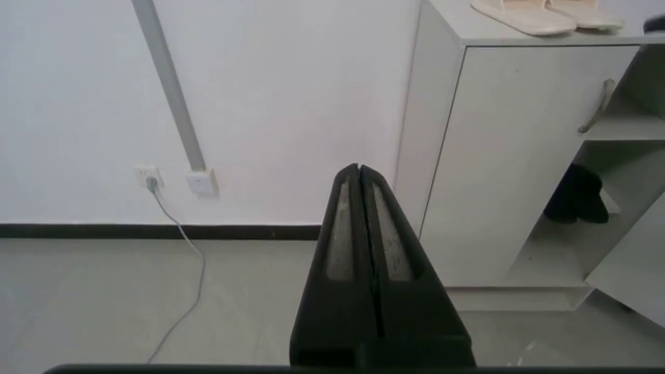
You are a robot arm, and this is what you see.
The z-distance from the camera to the point at column 19, row 330 is 84 cm.
Out of the point at column 270, row 21 and the point at column 71, row 250, the one further from the camera is the point at column 71, row 250.
The image puts the point at column 532, row 301 at a depth of 89 cm.
Seen from the camera, the point at column 632, row 190 lies at a depth of 66 cm.
